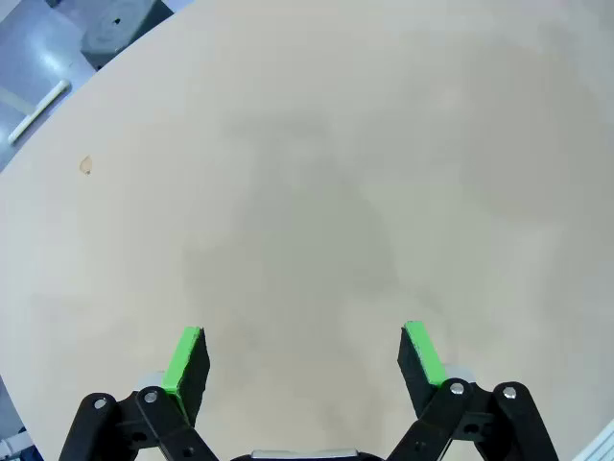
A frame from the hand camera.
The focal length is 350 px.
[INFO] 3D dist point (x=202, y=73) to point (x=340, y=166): 154 mm
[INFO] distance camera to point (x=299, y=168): 261 mm
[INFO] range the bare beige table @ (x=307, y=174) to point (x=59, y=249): 248 mm
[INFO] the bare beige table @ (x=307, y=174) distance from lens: 260 mm
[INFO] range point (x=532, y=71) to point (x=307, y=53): 212 mm
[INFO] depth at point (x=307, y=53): 274 mm
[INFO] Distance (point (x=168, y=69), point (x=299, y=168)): 167 mm
